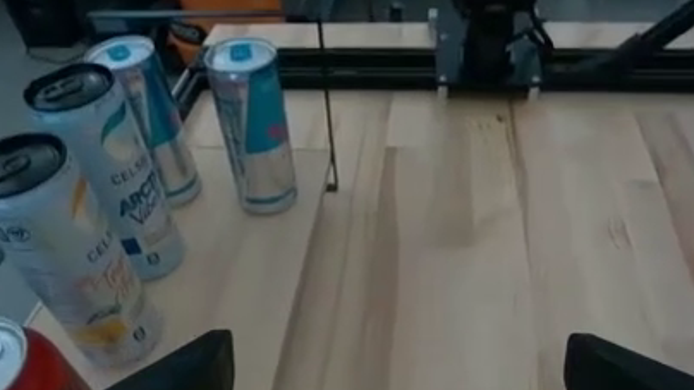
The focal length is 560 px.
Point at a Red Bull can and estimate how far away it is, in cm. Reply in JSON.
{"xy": [241, 62], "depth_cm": 39.1}
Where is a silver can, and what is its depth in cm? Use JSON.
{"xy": [23, 182], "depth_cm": 27.7}
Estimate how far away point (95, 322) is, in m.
0.343
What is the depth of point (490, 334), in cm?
44.2
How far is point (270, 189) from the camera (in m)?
0.463
